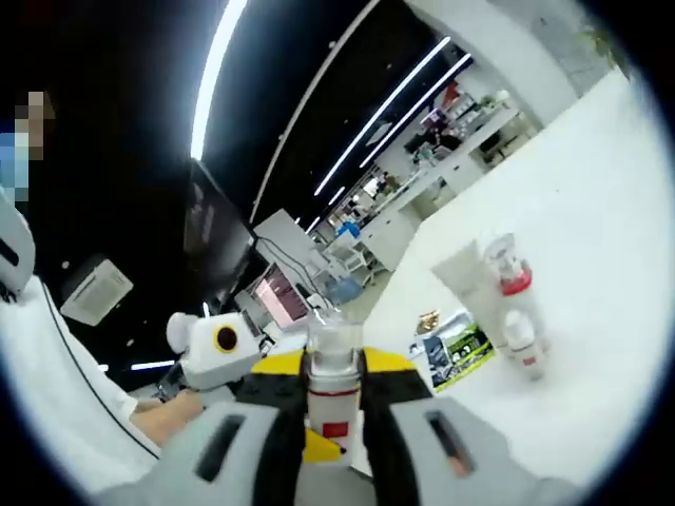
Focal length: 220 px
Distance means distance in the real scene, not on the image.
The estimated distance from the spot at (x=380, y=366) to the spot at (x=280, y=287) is 71 centimeters.
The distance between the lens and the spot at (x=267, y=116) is 230 centimeters.
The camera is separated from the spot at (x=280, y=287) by 76 centimeters.
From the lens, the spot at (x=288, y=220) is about 508 centimeters away.
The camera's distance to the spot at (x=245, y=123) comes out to 216 centimeters.
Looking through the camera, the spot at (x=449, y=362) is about 30 centimeters away.
